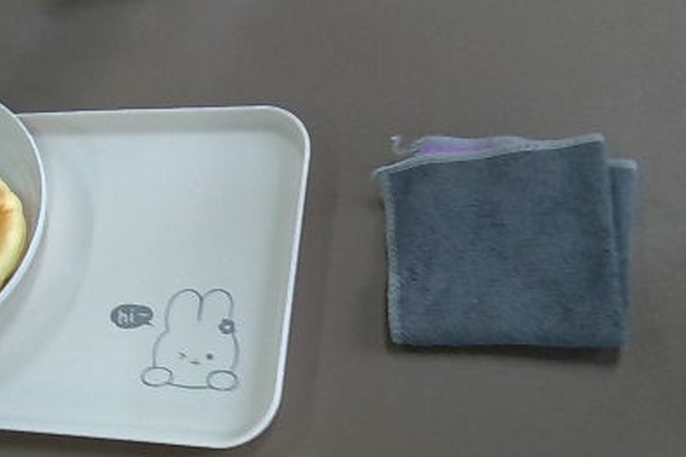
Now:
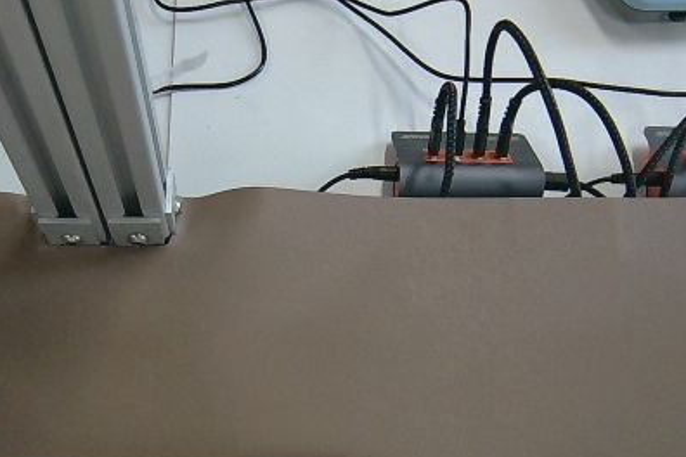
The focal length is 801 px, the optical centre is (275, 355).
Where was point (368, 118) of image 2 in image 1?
out of view
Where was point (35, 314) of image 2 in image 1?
[81, 31]
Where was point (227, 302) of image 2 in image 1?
[206, 13]
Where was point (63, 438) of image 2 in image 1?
[89, 105]
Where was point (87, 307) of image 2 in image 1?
[114, 24]
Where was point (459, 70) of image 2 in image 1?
out of view
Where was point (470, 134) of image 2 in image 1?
out of view
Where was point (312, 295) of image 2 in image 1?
[265, 4]
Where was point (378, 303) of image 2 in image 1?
[312, 6]
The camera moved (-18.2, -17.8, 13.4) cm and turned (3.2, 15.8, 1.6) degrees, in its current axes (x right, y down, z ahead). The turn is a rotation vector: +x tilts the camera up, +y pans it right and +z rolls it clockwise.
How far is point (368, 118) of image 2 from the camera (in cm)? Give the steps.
Match in image 1: out of view, so can't triangulate
Estimated depth ≈ 56.9 cm
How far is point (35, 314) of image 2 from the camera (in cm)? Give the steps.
Match in image 1: (81, 31)
Lens distortion: small
With the camera's turn undone = (81, 31) rotated by (-3.2, -15.8, -1.6) degrees = (-179, 58)
Parallax in y = 58 - 314 = -256 px
Pixels from centre = 58 - 355 = -297 px
Depth = (focal length * move down - pixels from centre * move ahead) / parallax = (801 * (-17.8) - (-297) * 13.4) / (-256) = (-14257.8 - (-3979.8)) / (-256) = -10278 / (-256) = 40.1 cm
